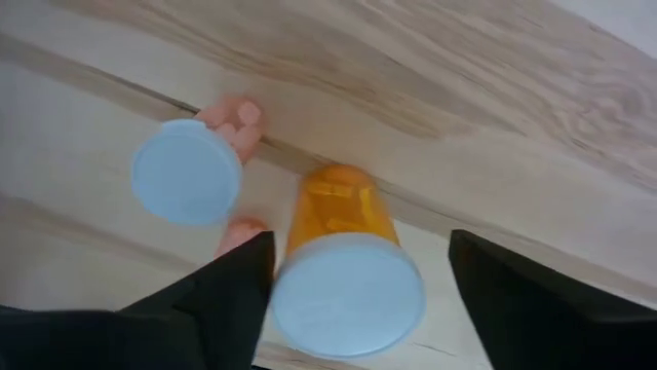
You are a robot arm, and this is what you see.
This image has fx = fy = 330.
Question: Which one is closer up, the pink bottle at pixel column 195, row 169 or pixel column 117, row 112?
Answer: pink bottle at pixel column 195, row 169

Question: Measure the straight-line distance from the pink bottle at pixel column 195, row 169 to the upright orange medicine bottle at pixel column 344, row 268. Answer in inches. Number only.
Answer: 1.9

Question: Can you tell me whether pixel column 33, row 299 or the upright orange medicine bottle at pixel column 344, row 268 is closer to the camera?
Answer: upright orange medicine bottle at pixel column 344, row 268

Question: how far away is pixel column 513, row 148 from the camera in this shot
Answer in inches. Number only.
Answer: 5.8

Question: Need depth of pixel column 557, row 31 from the camera. Answer in inches. Number only.
Answer: 5.0

Question: Is pixel column 157, row 206 or pixel column 435, row 71 the nearer one?
Answer: pixel column 157, row 206

